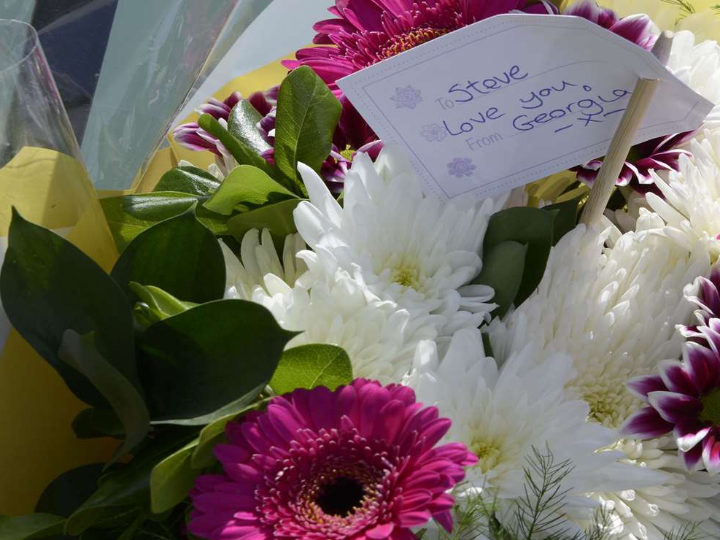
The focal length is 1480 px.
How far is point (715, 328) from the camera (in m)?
0.452
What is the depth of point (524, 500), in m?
0.423
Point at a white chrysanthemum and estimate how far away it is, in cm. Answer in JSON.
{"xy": [522, 442], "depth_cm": 42.8}
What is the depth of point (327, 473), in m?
0.400
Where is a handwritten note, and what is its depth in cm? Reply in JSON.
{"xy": [513, 100], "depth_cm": 46.5}
